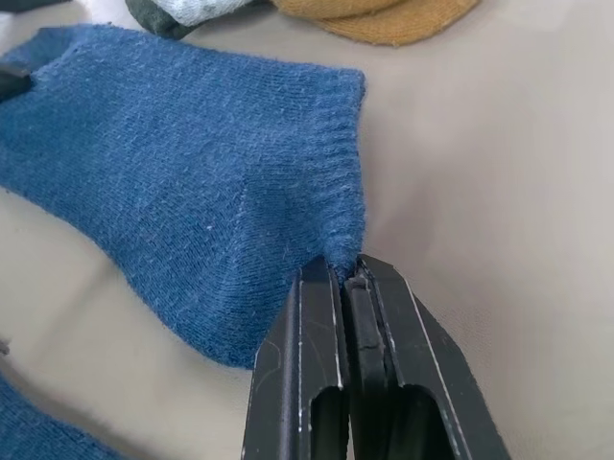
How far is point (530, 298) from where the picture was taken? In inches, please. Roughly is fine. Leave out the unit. 4
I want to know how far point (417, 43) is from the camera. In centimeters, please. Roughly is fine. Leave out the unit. 14
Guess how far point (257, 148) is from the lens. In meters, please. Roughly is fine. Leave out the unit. 0.11
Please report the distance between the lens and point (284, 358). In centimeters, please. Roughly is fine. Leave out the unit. 6
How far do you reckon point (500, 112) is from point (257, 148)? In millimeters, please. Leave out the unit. 77
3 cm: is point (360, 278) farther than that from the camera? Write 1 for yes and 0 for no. 1
